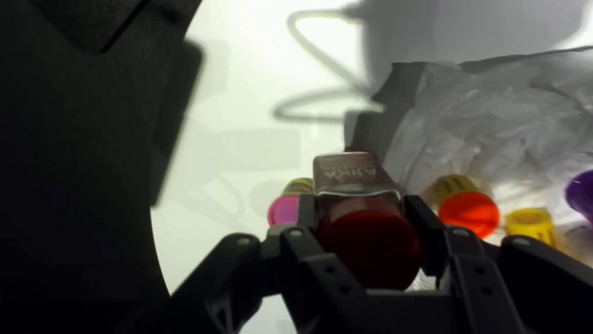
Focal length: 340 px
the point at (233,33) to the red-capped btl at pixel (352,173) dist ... 21.8 cm.
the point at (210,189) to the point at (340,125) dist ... 17.5 cm.
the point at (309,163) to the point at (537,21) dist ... 23.5 cm.
